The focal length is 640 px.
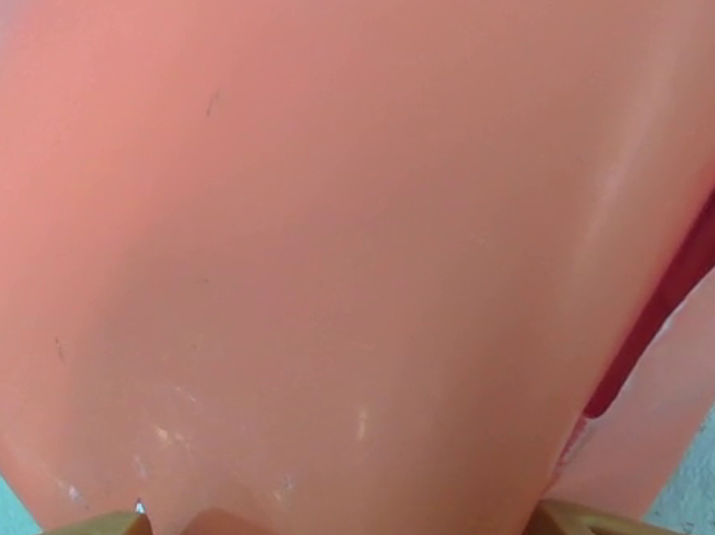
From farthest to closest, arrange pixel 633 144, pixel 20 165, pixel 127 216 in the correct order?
1. pixel 20 165
2. pixel 127 216
3. pixel 633 144

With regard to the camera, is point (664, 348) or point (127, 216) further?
point (127, 216)

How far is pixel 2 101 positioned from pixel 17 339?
0.05 meters

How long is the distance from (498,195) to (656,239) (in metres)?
0.02

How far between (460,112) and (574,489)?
0.05m

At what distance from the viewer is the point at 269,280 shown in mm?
90

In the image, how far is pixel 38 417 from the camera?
0.11 m

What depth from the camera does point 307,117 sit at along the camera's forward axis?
92 mm

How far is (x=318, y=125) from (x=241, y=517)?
0.06 metres

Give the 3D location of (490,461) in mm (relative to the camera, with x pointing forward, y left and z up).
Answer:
(73, -15, -22)

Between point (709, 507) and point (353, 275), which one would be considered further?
point (709, 507)

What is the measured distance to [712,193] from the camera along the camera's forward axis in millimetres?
75

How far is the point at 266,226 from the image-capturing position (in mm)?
92

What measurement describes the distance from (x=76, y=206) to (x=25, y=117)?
0.03 metres

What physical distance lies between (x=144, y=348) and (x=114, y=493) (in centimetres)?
2.3

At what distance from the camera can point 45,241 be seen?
0.12 meters

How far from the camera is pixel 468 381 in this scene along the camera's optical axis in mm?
74

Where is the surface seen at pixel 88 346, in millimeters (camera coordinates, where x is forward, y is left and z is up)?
(107, 46, -13)

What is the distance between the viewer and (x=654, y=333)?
0.263 ft

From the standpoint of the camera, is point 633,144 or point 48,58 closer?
point 633,144

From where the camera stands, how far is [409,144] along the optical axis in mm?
83

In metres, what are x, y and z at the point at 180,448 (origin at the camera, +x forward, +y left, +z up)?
(0.092, 0.026, -0.027)

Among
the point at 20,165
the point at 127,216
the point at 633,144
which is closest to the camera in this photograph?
the point at 633,144
